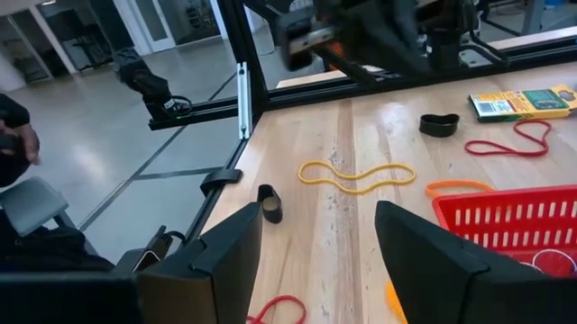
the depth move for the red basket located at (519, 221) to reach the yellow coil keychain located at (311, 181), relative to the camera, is farther
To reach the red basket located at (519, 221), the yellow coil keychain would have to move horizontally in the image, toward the right.
